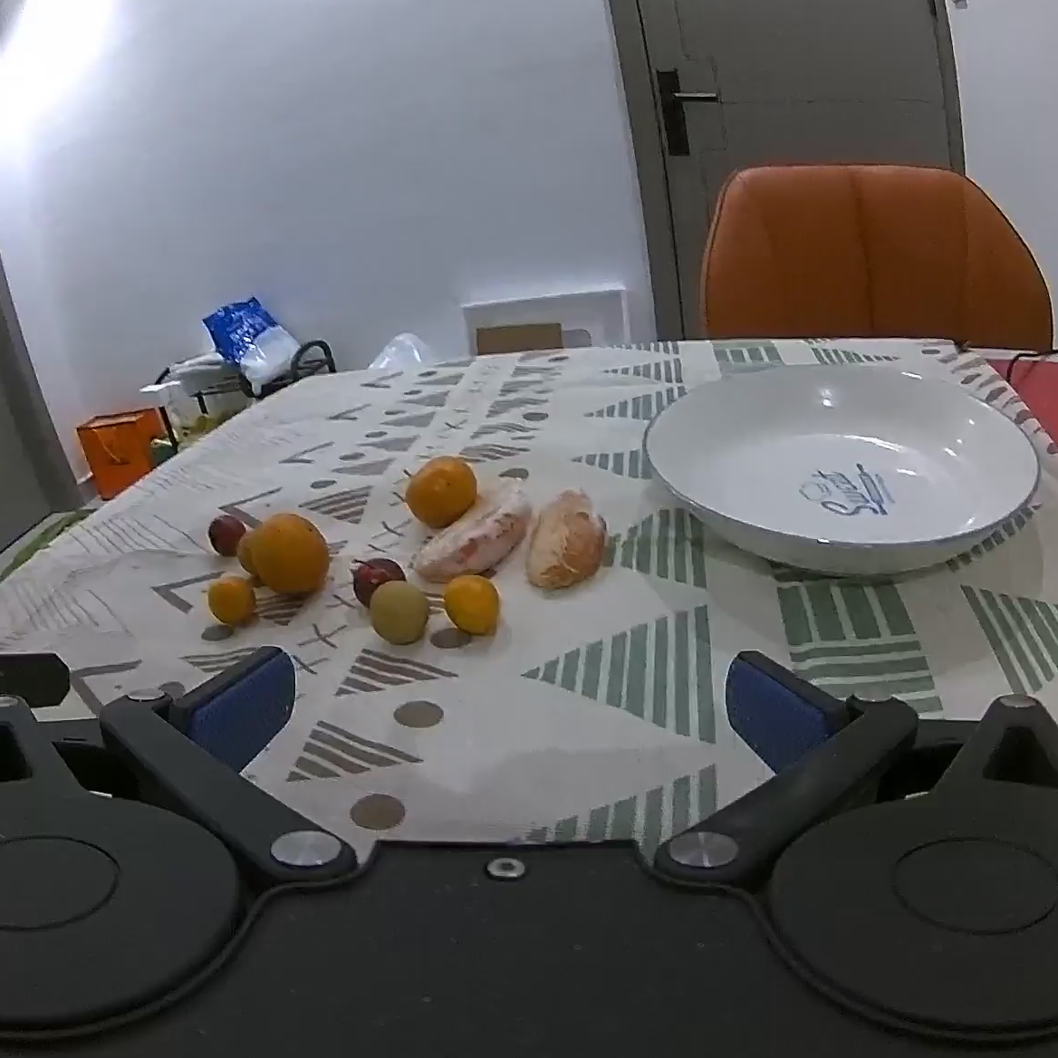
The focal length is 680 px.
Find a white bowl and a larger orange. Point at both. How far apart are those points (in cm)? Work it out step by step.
White bowl: at (861, 472), depth ≈ 33.4 cm
Larger orange: at (288, 550), depth ≈ 32.3 cm
Difference in the image plane ≈ 30.4 cm
Depth difference = 33.4 - 32.3 = 1.1 cm
Distance = √(difference in the image plane² + depth difference²) = √(30.4² + 1.1²) = 30.4 cm
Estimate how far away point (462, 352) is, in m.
1.941
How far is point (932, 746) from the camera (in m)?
0.074
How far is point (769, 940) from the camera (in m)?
0.043
